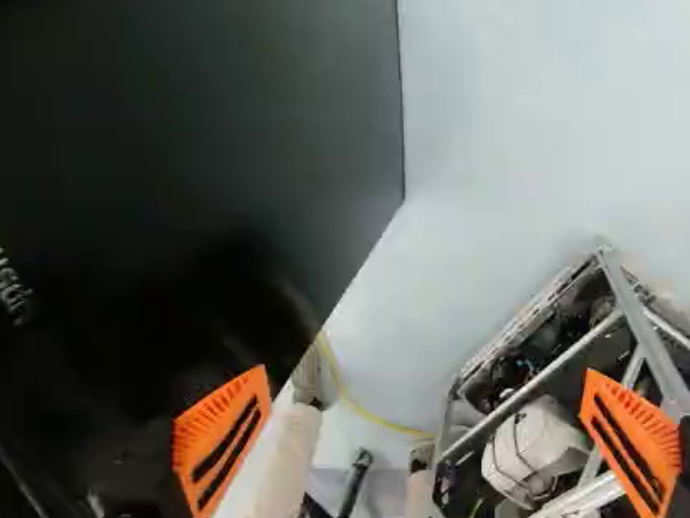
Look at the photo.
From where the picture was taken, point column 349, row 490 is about 139.0 cm away.
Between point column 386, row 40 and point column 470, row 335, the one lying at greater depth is point column 470, row 335.
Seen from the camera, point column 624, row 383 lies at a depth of 43.1 cm.
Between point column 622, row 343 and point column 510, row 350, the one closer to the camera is point column 622, row 343.
